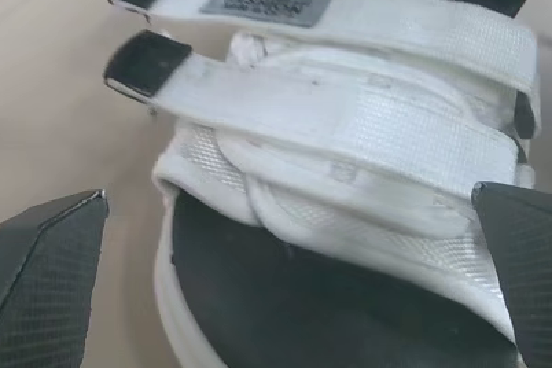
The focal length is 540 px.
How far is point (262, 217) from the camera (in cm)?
13.6
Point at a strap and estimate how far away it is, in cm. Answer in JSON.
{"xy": [375, 128], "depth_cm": 13.6}
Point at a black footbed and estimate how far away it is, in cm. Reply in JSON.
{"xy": [378, 367], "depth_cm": 11.9}
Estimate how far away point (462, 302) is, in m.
0.12
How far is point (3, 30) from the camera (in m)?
0.26
